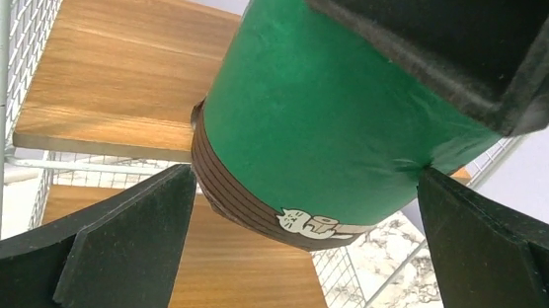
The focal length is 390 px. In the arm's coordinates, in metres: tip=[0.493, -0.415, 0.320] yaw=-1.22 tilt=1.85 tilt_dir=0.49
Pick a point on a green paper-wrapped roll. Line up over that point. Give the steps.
Green paper-wrapped roll: pixel (317, 134)
Spot straight below the gripper: (262, 246)
Offset right in the picture ≈ -0.006 m, ignoring height (the point only appears right of the landing spot because of the viewpoint)
Offset up in the picture ≈ -0.010 m, ignoring height (the point only appears above the landing spot because of the viewpoint)
Picture right, in the arm's axes = (cos(yaw), sin(yaw)) = (cos(-1.22), sin(-1.22)) = (0.344, -0.939)
Picture up, in the arm's axes = (-sin(yaw), cos(yaw)) = (0.939, 0.344)
Move = offset right × picture right + offset up × picture up = -0.006 × (0.344, -0.939) + (-0.010) × (0.939, 0.344) = (-0.011, 0.002) m
New position = tip + move = (0.493, -0.415) + (-0.011, 0.002) = (0.482, -0.413) m
Distance to move = √((-0.011)² + 0.002²) = 0.011 m
Lined up to begin with (within 0.02 m)? 0.011 < 0.02, so yes
